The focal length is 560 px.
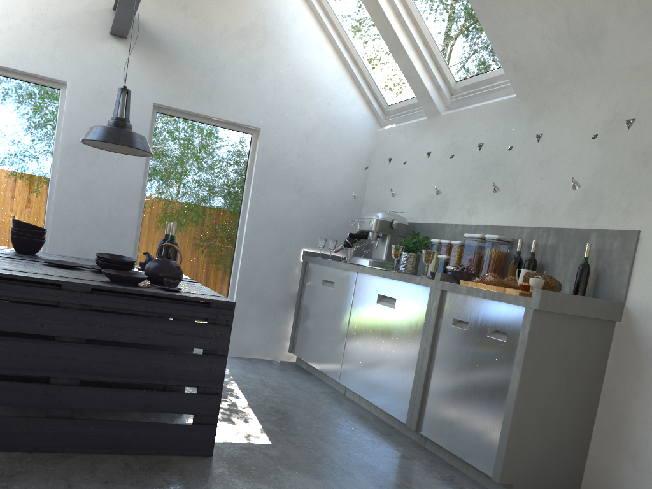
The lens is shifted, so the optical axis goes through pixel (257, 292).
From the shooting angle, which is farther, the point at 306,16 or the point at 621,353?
the point at 306,16

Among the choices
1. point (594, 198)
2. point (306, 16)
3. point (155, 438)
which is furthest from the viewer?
point (306, 16)

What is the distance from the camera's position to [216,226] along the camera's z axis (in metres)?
5.12

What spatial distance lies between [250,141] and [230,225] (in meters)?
0.79

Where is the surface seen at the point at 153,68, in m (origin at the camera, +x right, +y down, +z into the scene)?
(-0.86, -1.88, 4.69)

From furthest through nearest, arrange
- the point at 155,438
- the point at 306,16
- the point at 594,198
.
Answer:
the point at 306,16
the point at 594,198
the point at 155,438

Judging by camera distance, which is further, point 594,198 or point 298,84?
point 298,84

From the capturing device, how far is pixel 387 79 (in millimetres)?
5057

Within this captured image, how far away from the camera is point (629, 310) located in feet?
9.38

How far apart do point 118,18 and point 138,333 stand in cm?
275

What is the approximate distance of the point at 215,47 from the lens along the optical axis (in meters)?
4.83

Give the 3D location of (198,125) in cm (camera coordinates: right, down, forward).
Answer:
(-50, -148, 495)

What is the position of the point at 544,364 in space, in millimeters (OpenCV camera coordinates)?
(1439, 364, 2794)

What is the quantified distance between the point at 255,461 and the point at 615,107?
2.75m

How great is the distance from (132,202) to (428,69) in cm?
265

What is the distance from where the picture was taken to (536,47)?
339cm

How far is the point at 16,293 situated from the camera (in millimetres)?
2408

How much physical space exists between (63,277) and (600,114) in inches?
120

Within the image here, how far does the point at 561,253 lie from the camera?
3.27 meters

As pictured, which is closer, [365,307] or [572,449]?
[572,449]

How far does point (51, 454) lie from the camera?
2.53 metres

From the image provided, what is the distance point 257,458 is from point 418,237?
239 cm

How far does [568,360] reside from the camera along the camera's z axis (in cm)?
284
